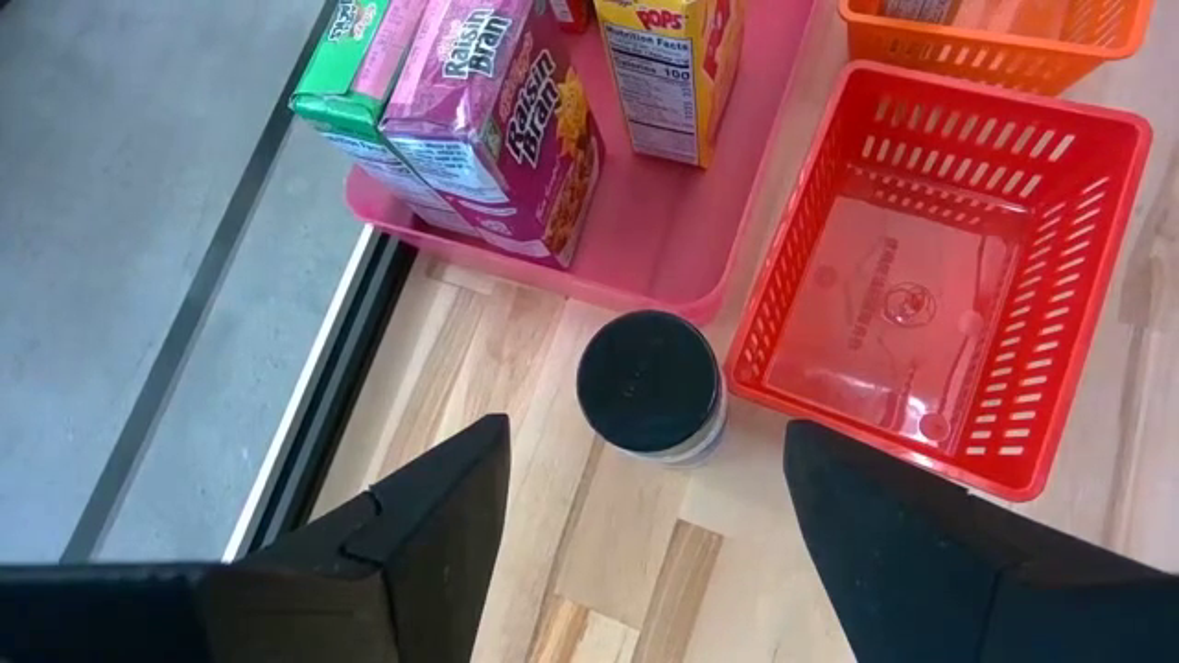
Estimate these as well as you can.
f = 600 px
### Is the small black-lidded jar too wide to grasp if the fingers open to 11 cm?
Nope.

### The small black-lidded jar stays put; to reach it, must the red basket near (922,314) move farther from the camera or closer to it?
Closer.

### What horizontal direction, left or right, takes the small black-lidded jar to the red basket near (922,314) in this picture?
Right.

